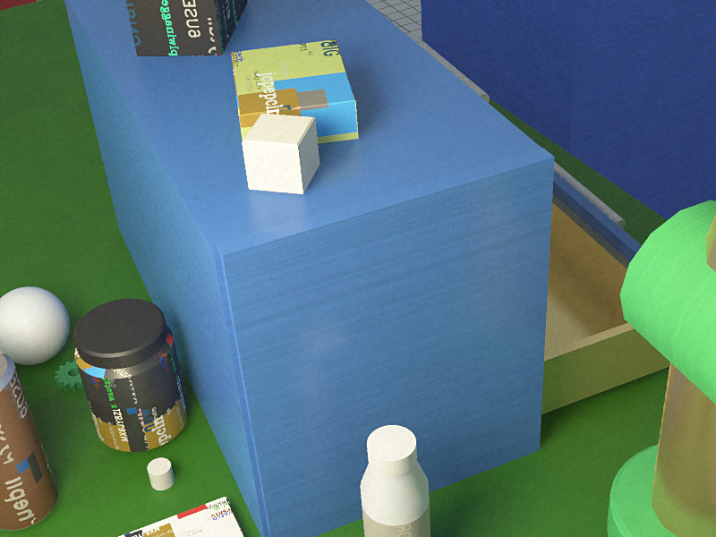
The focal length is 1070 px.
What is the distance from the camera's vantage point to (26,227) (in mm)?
1098

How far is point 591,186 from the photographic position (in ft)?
3.581

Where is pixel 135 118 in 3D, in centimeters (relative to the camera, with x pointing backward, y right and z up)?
(-73.3, -15.2, 10.3)

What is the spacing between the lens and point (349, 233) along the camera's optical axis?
62.1 cm

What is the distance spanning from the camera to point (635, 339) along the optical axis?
0.816m

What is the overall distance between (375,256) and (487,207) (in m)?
0.076

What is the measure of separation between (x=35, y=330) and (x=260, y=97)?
12.95 inches

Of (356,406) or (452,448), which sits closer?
(356,406)

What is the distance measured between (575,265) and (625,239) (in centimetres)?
7.5

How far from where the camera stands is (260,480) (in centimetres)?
70.4

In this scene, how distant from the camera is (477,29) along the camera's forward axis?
7.187 feet

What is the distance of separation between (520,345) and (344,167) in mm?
181

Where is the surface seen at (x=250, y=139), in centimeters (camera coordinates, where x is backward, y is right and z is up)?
(-62.7, -6.3, 7.6)

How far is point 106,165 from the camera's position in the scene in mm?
1018

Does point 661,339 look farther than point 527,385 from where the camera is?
No

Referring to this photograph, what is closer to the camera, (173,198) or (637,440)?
(173,198)

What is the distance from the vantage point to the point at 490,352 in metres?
0.725
